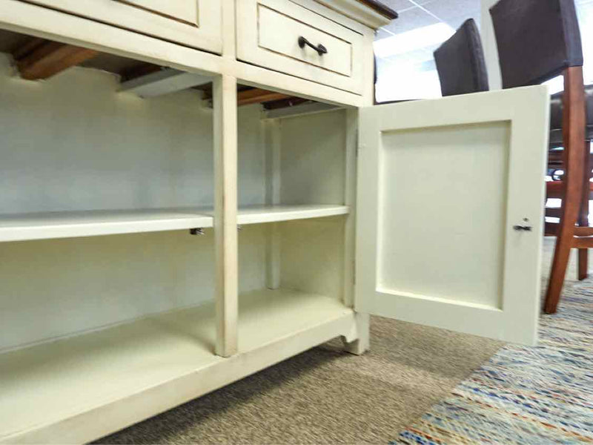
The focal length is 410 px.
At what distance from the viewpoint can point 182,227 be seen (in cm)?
68

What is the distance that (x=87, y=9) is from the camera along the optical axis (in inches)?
20.8

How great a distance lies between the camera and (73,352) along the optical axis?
75 cm

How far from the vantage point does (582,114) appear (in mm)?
1332

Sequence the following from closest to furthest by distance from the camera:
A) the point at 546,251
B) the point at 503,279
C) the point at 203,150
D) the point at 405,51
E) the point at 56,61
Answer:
the point at 56,61, the point at 503,279, the point at 203,150, the point at 546,251, the point at 405,51

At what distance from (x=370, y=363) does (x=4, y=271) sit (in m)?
0.81

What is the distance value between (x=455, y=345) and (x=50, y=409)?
98 cm

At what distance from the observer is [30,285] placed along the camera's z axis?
790mm

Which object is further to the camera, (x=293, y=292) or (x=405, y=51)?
(x=405, y=51)

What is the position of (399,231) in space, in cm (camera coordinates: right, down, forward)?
(23, 2, 93)

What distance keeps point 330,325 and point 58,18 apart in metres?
0.76

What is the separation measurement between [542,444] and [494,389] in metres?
0.20

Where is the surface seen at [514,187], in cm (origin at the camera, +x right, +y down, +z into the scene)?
(41, -7, 78)

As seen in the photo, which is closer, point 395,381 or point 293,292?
point 395,381

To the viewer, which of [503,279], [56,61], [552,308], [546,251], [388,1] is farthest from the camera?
[388,1]

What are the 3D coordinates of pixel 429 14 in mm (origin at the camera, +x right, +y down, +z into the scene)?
(1176, -1837, 3629)

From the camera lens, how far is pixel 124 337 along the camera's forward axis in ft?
2.73

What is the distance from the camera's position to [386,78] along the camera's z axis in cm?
580

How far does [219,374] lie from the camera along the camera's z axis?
71cm

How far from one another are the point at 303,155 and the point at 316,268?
1.07 feet

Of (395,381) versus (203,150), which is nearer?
(395,381)

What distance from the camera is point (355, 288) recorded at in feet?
3.33

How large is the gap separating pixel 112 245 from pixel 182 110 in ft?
1.23
